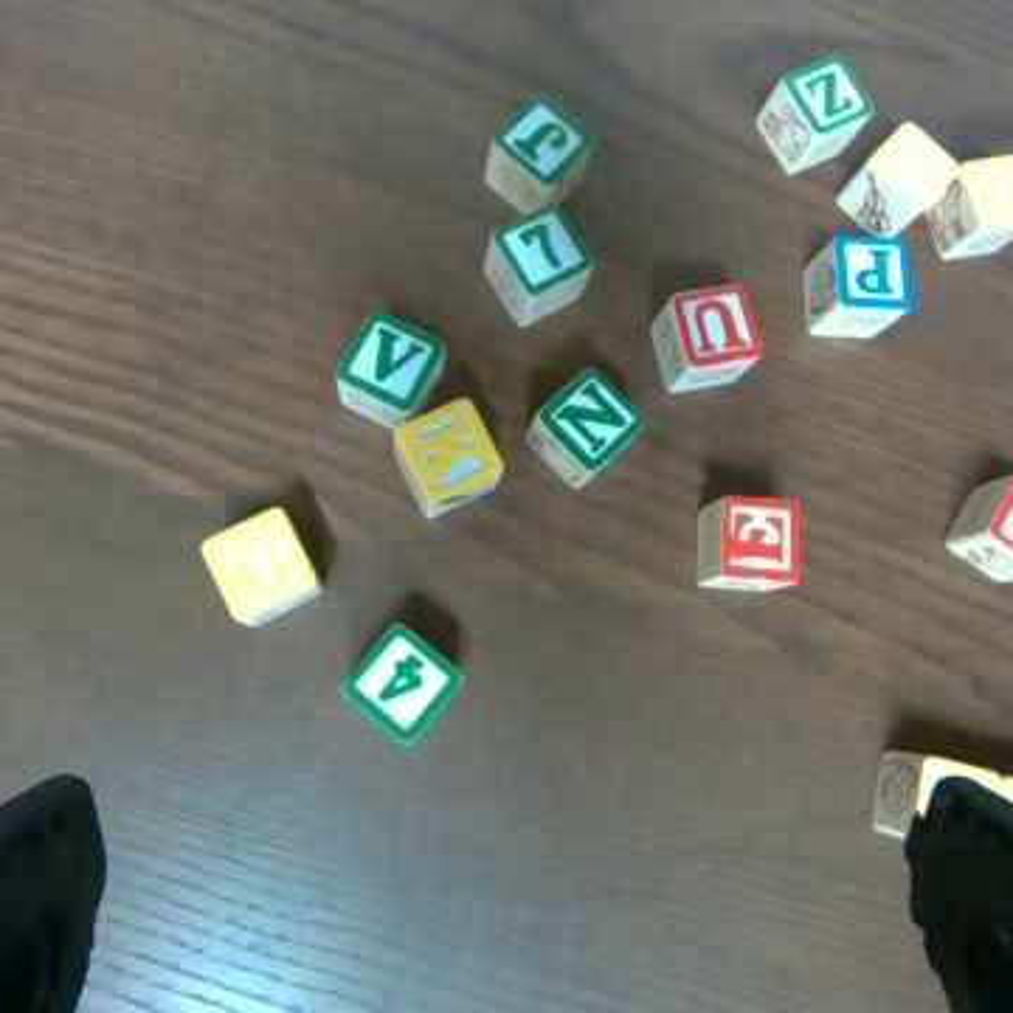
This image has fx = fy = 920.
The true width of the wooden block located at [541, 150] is 34 mm.
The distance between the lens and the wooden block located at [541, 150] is 349 mm.
